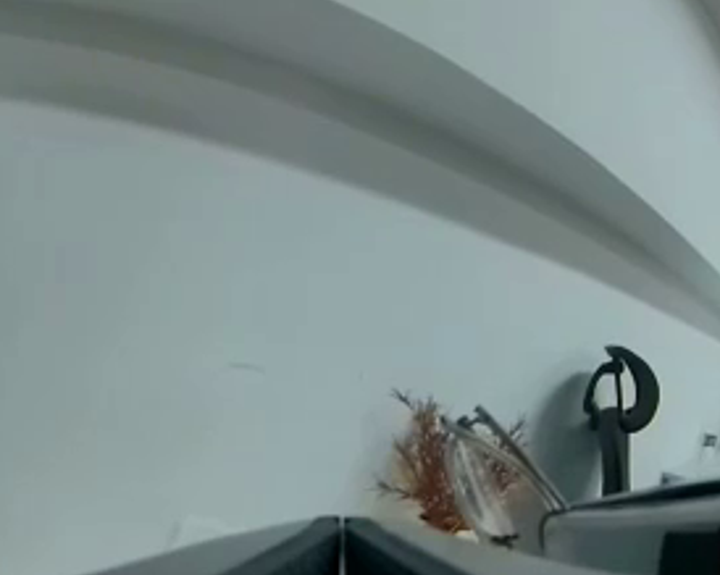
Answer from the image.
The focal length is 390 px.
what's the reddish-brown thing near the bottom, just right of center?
a dried plant or sprig
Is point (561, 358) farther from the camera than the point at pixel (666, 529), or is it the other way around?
point (561, 358)
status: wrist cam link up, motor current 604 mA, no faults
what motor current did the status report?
The status reported a motor current of 604 mA.
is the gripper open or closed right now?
It looks closed, with the two jaw tips meeting at the bottom of the frame.
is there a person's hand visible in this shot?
no, no hand in view
